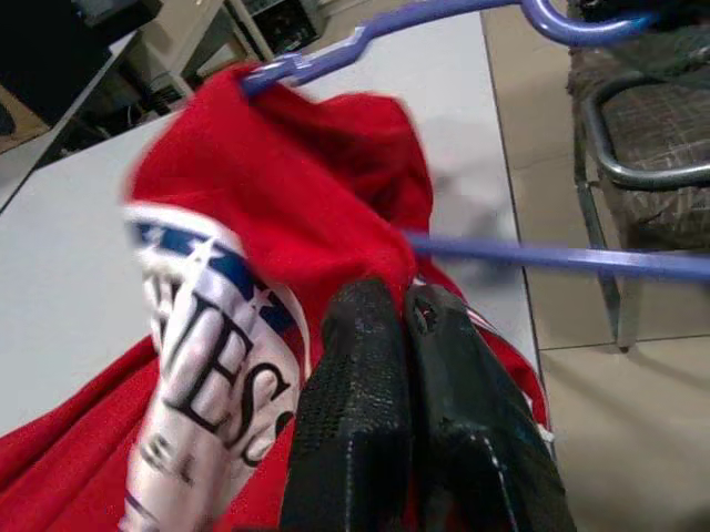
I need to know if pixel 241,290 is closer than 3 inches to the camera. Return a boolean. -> false
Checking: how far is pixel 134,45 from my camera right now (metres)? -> approx. 0.986 metres
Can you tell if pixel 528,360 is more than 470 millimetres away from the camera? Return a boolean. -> false
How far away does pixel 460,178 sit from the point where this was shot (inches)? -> approx. 12.5 inches
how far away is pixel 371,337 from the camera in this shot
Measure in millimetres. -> approx. 68 millimetres
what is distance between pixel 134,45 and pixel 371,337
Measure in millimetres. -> approx. 1159 millimetres
